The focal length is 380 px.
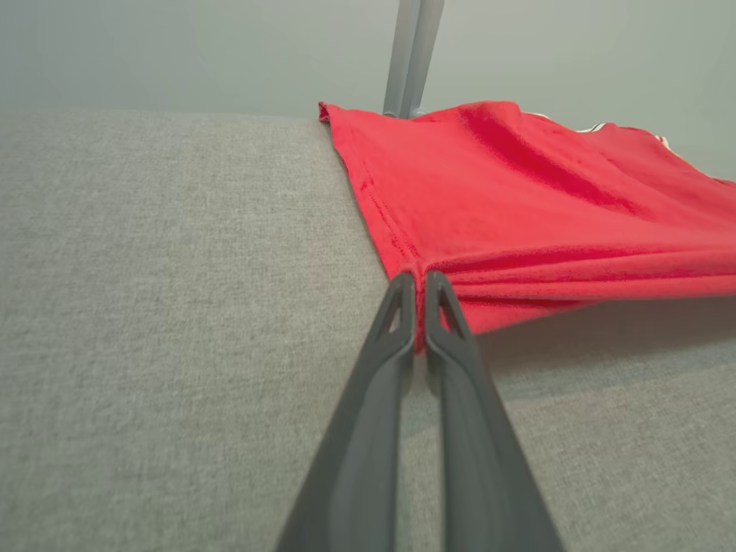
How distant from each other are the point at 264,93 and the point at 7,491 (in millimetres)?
569

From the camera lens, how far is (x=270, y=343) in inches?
6.41

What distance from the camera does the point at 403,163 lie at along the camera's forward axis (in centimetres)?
26.0

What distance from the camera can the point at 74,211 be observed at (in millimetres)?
202

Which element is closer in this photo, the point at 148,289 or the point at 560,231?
the point at 148,289

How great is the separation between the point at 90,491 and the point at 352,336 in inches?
3.95

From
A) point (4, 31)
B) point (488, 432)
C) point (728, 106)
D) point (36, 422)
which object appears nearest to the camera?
point (488, 432)

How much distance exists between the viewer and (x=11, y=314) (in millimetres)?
160

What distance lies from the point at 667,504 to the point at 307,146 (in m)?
0.28

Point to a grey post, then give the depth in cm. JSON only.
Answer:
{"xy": [412, 54], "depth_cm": 57.5}

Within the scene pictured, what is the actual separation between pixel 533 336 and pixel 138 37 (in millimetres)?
597

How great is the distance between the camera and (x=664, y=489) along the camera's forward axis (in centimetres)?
13.9

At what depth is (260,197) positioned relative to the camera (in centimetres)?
22.5

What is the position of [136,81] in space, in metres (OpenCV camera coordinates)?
(-0.319, -0.269, 0.532)

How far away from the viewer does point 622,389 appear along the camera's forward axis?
0.16 m

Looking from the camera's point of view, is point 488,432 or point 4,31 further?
point 4,31

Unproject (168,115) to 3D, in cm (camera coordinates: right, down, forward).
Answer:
(-15.2, -12.3, 29.6)

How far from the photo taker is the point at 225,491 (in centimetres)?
12.8

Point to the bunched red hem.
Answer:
(418, 268)
